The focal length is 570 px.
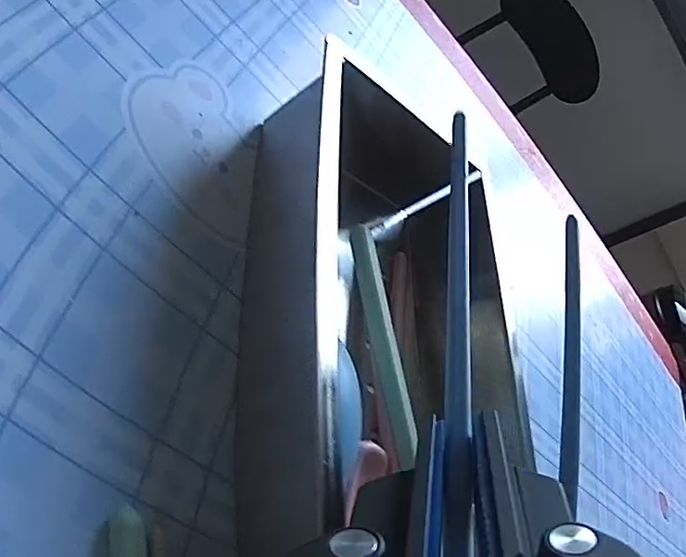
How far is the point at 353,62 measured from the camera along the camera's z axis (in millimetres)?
181

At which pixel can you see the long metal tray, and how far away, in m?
[327, 254], 0.139 m

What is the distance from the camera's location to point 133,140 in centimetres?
15.6

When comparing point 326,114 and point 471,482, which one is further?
point 326,114

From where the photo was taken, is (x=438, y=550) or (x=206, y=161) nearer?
(x=438, y=550)

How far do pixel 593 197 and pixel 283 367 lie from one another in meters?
1.336

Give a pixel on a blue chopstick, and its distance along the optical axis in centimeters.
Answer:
[458, 292], 15.0 centimeters

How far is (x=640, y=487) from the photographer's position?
0.358 metres

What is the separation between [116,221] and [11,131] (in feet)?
0.126

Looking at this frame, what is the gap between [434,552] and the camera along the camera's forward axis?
0.263 ft

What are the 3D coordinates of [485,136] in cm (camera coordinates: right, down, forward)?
(9.3, -9.5, 36.5)

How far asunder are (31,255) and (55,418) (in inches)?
1.49

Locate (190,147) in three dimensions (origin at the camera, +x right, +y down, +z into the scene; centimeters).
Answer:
(-4.9, -4.0, 17.2)

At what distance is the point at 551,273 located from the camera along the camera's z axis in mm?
367

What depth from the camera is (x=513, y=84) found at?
1081 millimetres

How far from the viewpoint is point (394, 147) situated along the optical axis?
21.6 centimetres

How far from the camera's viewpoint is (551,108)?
115.8cm

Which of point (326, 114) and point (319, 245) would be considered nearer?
point (319, 245)

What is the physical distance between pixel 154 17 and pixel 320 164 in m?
0.090
